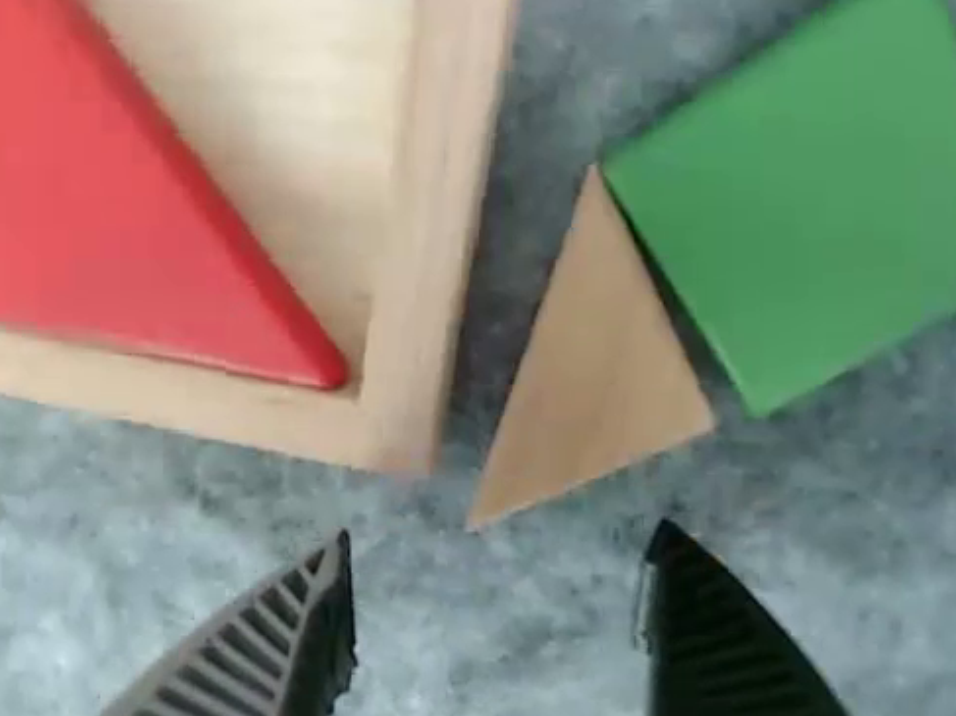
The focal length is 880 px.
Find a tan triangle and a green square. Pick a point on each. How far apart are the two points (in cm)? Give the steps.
Tan triangle: pixel (587, 377), depth: about 11.4 cm
Green square: pixel (831, 185), depth: about 9.9 cm
Offset in the image plane: about 3.2 cm
Depth offset = 11.4 - 9.9 = 1.5 cm
Total distance = sqrt(offset in the image plane^2 + depth offset^2) = sqrt(3.2^2 + 1.5^2) = 3.5 cm
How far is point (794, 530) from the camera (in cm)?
12.4
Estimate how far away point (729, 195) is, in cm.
10.1
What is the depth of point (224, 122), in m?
0.116
